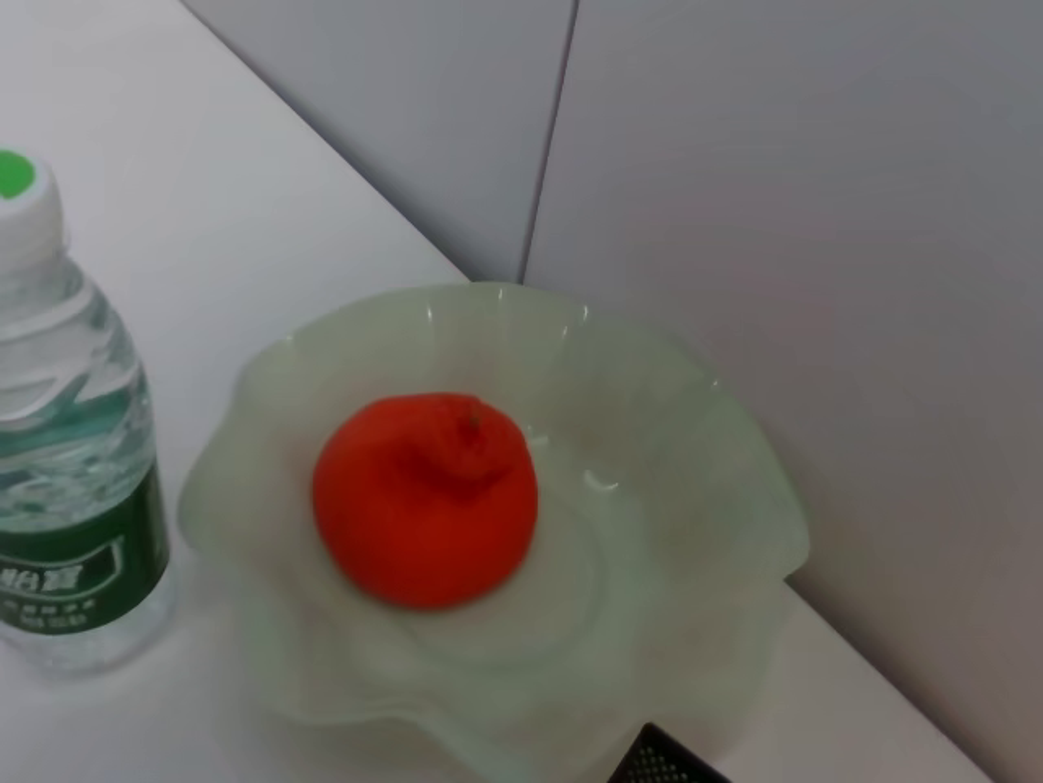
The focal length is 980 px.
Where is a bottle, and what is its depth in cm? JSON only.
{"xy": [66, 473], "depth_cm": 26.5}
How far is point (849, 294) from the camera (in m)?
0.36
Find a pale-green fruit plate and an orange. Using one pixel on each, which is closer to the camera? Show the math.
Pale-green fruit plate: pixel (685, 491), depth ≈ 40.0 cm
Orange: pixel (427, 498), depth ≈ 34.6 cm
Compare the depths: 34.6 < 40.0
Closer to the camera: orange
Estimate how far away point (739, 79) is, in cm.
35.8
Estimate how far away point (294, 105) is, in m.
0.61
